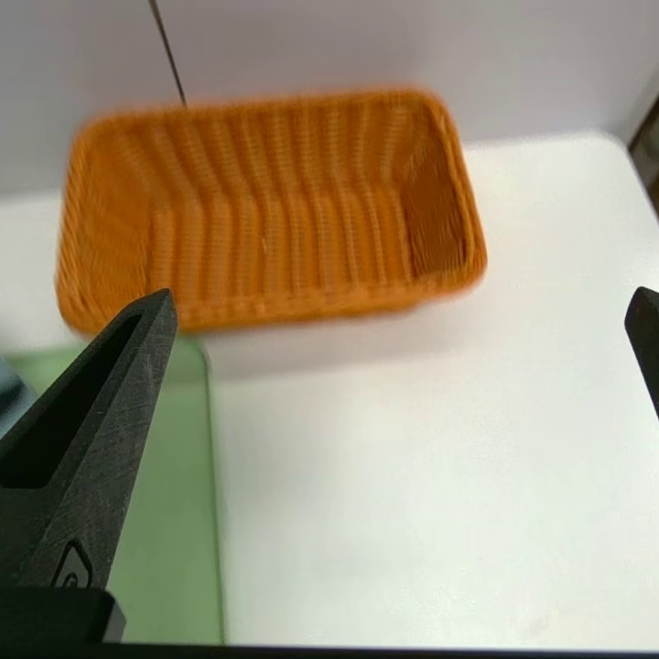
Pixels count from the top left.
- What is the true length of the orange basket at <275, 207>, not its size in pixels? A rough figure will do.
- Approx. 299 mm.
- Checking: how far is the orange basket at <275, 207> from my camera right now? A rough figure will do.
- Approx. 536 mm.
